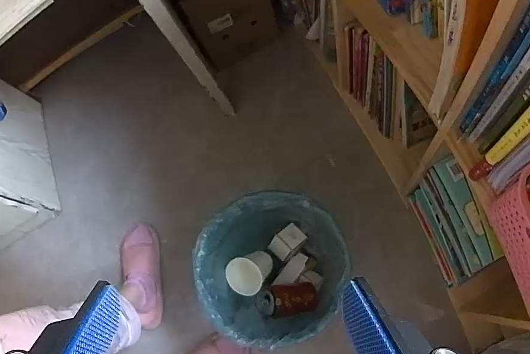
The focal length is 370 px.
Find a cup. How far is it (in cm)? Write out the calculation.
Pixel: (247, 274)
Edge pixels: (232, 259), (265, 281)
Apparent size = √((265 - 232)² + (281 - 259)²) = 40 px
True size ≈ 7.3 cm
Distance = focal length · true size / apparent size = 370 · 7.3 / 40 = 67.5 cm
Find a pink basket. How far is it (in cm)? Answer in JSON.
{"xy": [514, 222], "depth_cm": 30.1}
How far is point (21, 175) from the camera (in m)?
0.897
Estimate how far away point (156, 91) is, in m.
1.004
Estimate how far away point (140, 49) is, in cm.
106.0
